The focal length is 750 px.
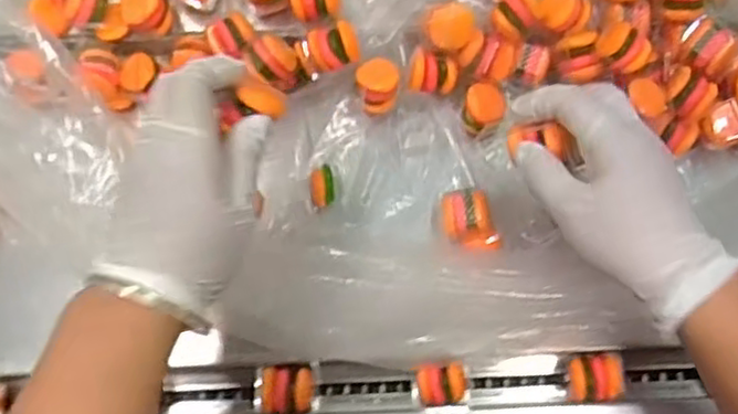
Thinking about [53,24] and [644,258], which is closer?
[644,258]

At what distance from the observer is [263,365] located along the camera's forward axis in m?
0.495

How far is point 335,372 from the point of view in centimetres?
51.5

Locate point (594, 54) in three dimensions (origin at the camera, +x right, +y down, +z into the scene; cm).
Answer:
(15.2, -10.1, 50.0)

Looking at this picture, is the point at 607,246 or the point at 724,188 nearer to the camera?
the point at 607,246

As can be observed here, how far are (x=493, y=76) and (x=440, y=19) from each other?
0.053 metres

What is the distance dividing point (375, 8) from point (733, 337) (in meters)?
0.322

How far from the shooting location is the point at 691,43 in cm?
49.9

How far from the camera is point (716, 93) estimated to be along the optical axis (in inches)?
19.32

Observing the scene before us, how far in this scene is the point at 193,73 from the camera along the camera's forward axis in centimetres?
38.3

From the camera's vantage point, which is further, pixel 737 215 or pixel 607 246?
pixel 737 215

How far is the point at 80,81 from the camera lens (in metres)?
0.512

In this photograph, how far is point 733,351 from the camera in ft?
1.168

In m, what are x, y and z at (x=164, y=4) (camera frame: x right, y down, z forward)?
(-0.136, -0.135, 0.533)

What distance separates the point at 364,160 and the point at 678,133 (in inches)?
8.64

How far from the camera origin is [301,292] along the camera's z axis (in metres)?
0.475

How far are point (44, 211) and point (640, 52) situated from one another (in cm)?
39.1

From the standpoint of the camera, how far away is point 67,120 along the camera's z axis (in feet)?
1.616

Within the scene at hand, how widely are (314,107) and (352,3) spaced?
3.07 inches

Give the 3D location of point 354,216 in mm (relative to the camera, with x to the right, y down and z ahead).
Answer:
(-9, 8, 511)

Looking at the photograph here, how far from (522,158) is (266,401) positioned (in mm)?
223
